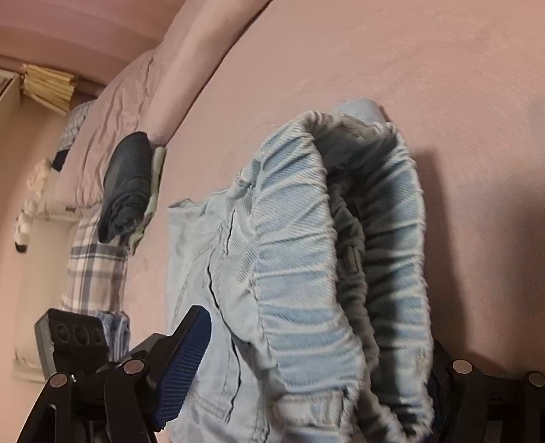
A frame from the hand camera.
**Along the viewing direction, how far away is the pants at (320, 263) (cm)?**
Approx. 7.4 cm

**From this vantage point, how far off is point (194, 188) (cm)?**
Approx. 34.7 cm

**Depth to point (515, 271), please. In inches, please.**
Approx. 2.5 in

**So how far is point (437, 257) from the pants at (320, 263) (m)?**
Approx. 0.048 m

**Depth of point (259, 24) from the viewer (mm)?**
Approx. 360 mm

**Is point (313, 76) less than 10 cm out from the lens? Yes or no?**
No

